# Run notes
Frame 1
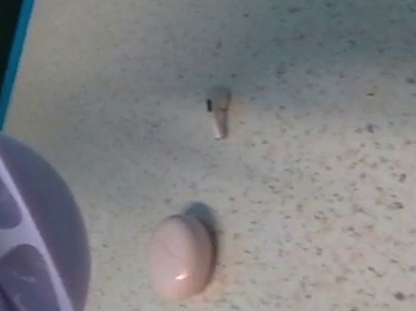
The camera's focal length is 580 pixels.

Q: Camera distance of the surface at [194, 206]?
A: 35.0 cm
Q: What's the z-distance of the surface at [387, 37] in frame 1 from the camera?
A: 26.4 cm
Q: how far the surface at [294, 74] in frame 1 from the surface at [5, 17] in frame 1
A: 55.4 cm
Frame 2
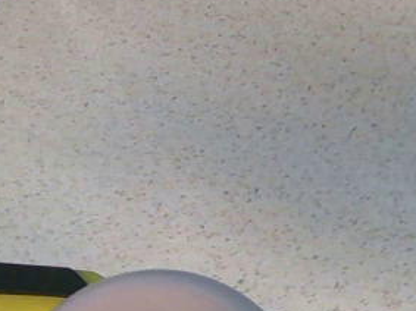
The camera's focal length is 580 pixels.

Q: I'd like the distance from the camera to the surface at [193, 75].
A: 59.3 cm
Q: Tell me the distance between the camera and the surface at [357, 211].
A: 47.8 cm
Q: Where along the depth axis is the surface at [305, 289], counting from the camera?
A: 45.1 cm
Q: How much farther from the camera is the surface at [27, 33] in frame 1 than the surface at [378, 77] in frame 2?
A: 13.5 cm
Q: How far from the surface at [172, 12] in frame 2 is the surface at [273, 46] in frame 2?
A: 13.0 cm
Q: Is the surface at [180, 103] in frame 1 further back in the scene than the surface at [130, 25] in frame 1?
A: no
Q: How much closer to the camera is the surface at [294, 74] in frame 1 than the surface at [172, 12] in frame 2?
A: 34.3 cm
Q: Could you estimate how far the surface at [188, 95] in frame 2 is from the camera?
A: 58.0 cm
